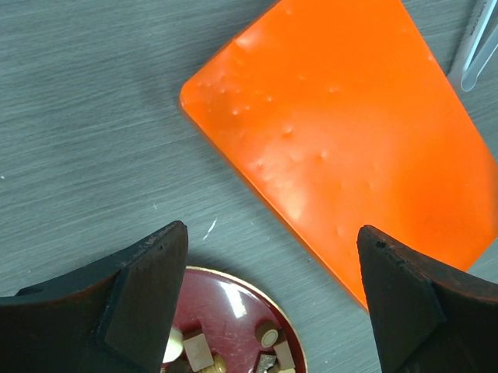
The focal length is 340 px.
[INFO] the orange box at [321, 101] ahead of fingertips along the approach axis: 5.7in
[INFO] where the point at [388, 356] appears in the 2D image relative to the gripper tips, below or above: below
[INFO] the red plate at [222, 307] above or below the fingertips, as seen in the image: below
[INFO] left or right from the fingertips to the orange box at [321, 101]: right
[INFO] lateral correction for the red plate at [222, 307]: left
